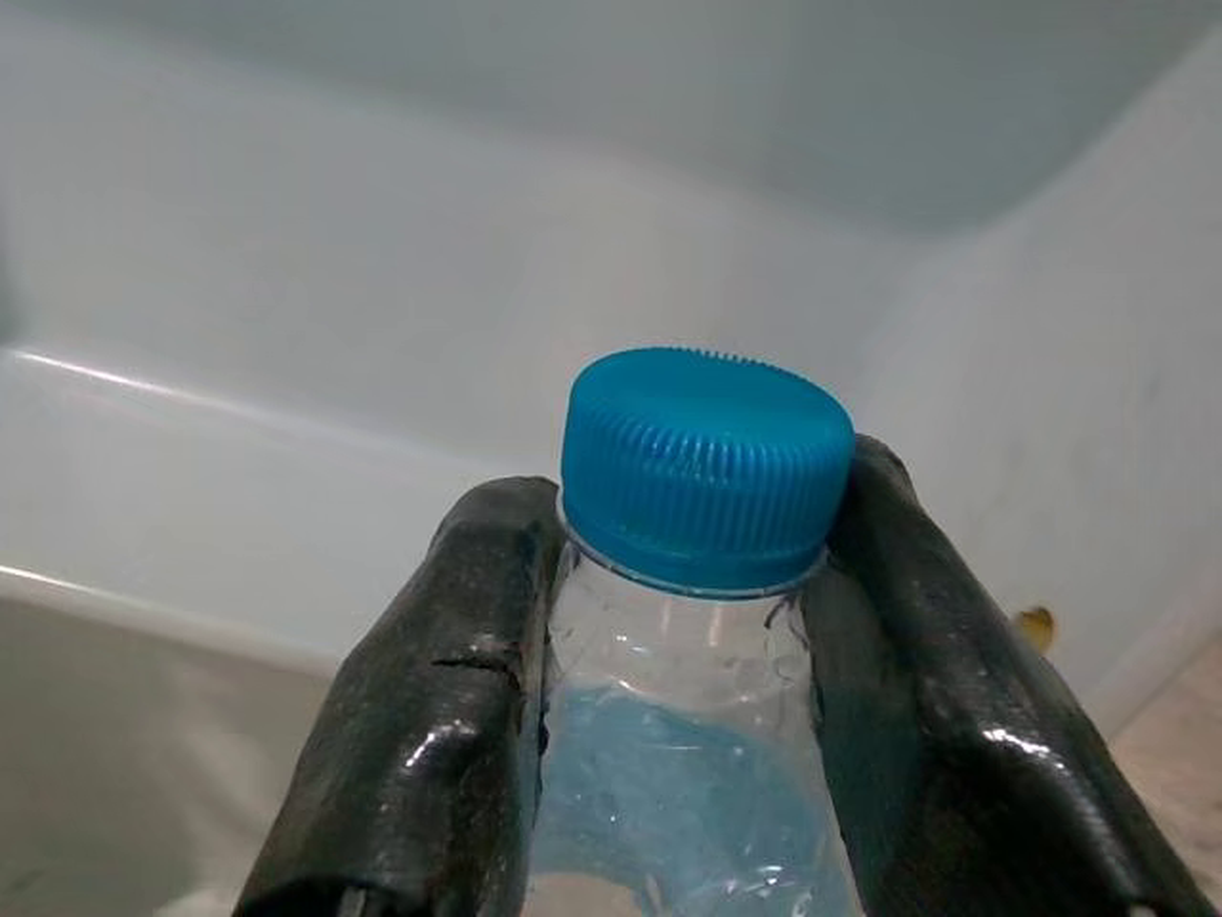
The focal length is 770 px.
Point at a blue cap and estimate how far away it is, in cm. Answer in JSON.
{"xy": [707, 469], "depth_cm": 6.8}
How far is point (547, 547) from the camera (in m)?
0.07
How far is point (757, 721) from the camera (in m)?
0.08
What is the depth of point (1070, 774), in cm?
5.6
